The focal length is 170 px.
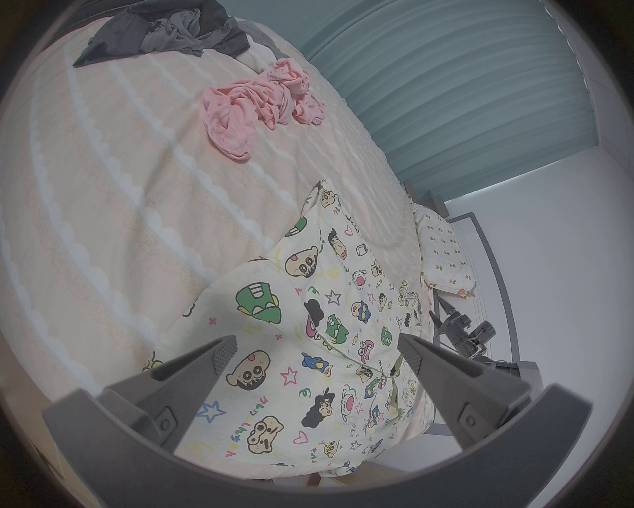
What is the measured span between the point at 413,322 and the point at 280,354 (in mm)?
455

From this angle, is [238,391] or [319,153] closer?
[238,391]

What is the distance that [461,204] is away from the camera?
3.962 feet

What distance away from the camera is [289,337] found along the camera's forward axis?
0.180 meters

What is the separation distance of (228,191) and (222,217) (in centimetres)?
3.8

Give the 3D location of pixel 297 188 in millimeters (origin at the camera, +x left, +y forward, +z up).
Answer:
(30, 271, 107)

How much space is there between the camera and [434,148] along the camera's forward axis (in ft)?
3.506

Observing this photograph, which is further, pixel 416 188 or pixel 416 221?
pixel 416 188

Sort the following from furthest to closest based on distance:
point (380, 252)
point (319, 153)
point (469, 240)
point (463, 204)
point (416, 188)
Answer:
point (416, 188)
point (463, 204)
point (469, 240)
point (380, 252)
point (319, 153)

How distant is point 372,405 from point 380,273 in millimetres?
295

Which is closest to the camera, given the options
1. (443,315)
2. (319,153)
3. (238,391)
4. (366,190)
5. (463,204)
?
(238,391)

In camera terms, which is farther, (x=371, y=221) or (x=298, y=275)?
(x=371, y=221)

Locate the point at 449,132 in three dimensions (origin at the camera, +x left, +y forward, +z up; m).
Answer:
(-1.029, 0.928, 0.933)

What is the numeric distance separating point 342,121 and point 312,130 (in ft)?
1.175

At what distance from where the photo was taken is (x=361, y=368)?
265 mm

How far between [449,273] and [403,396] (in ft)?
2.359

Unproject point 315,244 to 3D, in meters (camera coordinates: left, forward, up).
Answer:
(0.000, 0.237, 0.013)

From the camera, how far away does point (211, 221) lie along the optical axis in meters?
0.168

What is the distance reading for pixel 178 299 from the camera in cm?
12.6

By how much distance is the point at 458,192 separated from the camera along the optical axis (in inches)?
50.09

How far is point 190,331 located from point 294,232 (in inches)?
6.50

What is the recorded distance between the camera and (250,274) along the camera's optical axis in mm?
162

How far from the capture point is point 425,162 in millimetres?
1215
